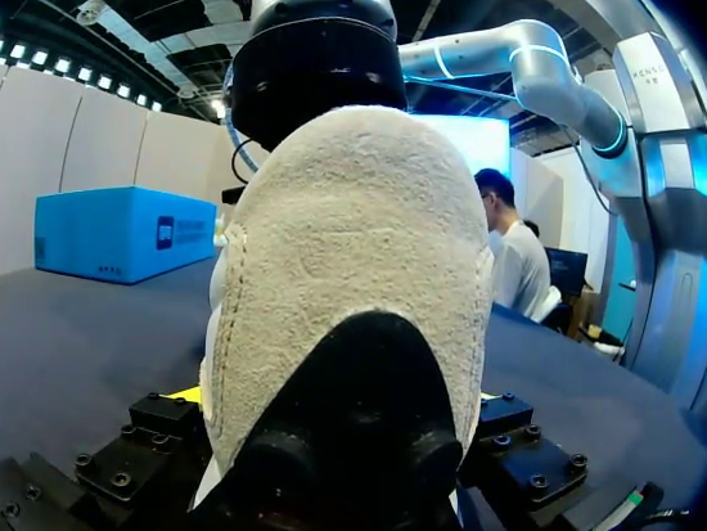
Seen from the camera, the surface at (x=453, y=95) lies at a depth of 373 centimeters.
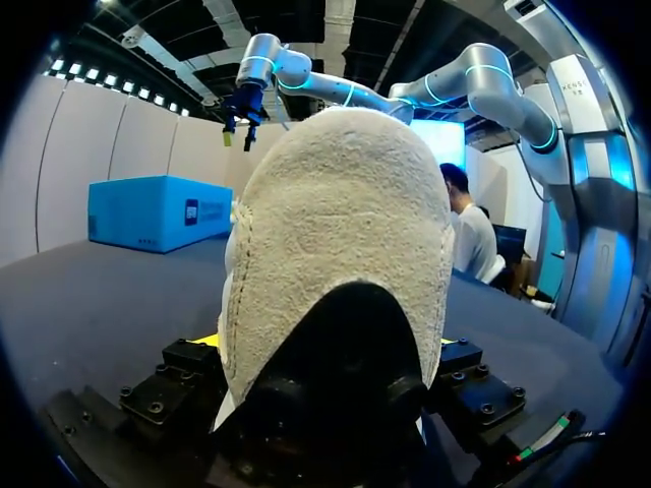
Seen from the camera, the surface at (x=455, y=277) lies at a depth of 40 centimeters.
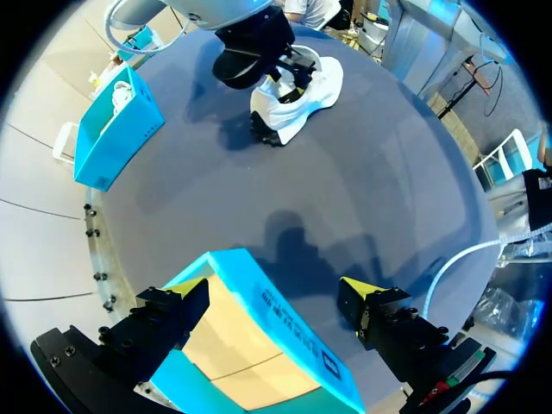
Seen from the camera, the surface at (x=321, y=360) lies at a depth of 20 centimeters.
